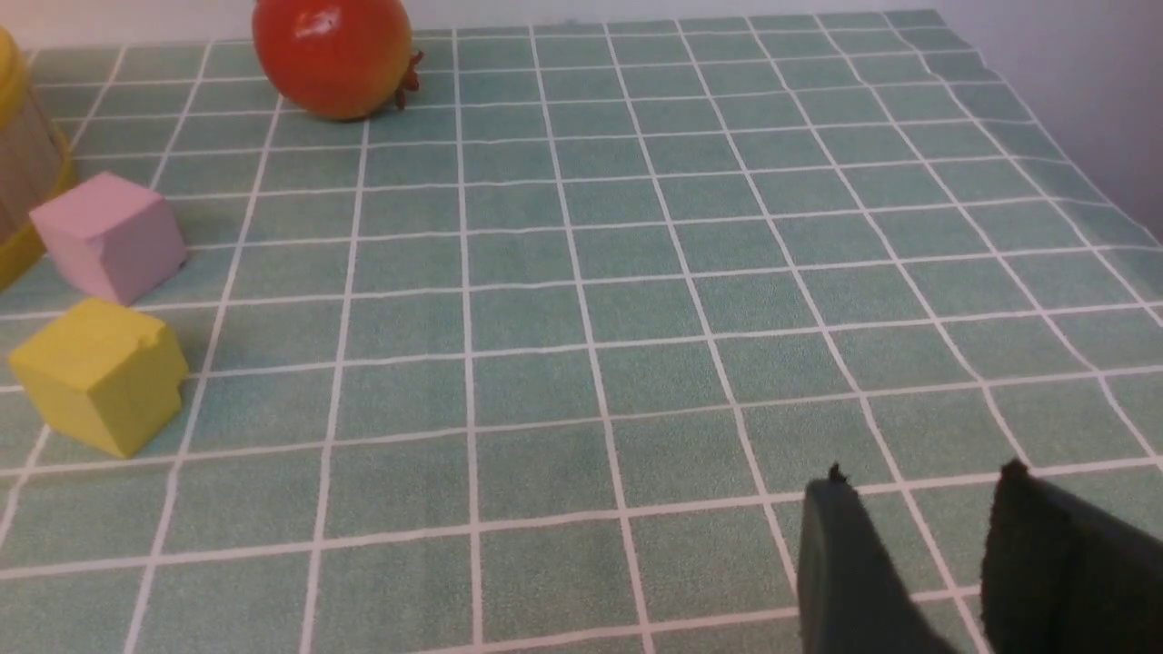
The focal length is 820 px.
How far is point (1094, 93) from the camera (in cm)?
56.7
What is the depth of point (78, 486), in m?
0.271
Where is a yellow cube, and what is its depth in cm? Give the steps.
Location: (98, 366)
Endpoints: (46, 423), (170, 329)
Span in the image = sqrt((170 - 46)^2 + (423 - 329)^2) = 156 px
Real span ≈ 5.3 cm
Distance = focal length * real span / span in the image = 820 * 5.3 / 156 = 27.9 cm
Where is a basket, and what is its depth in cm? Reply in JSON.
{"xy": [38, 175], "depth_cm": 35.3}
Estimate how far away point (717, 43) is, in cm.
53.1
